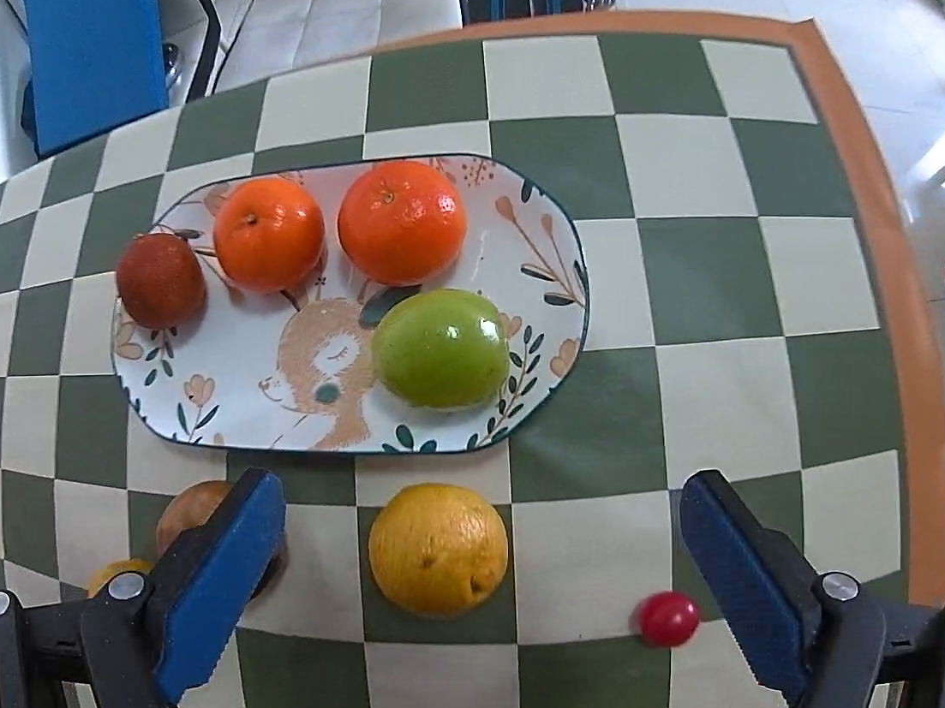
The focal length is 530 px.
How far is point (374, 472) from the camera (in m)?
0.266
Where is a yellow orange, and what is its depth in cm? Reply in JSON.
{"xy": [438, 550], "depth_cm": 19.9}
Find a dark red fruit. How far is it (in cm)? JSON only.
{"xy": [161, 281], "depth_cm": 24.8}
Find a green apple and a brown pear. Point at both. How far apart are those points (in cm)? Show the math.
Green apple: at (442, 348), depth ≈ 22.1 cm
Brown pear: at (191, 512), depth ≈ 21.3 cm
Gap across the image ≈ 14.4 cm
Depth gap = 22.1 - 21.3 = 0.8 cm
Straight-line distance = sqrt(gap across the image^2 + depth gap^2) = sqrt(14.4^2 + 0.8^2) = 14.4 cm
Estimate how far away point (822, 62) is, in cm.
31.6
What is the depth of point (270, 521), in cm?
10.6
